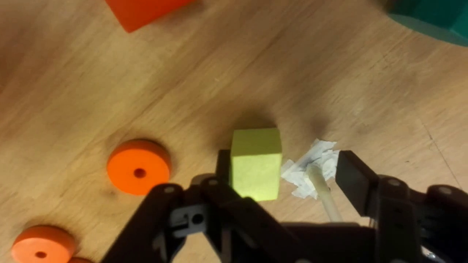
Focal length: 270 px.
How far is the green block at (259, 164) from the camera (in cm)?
15.4
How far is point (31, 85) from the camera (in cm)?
13.7
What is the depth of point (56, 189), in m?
0.172
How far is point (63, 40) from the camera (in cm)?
12.8
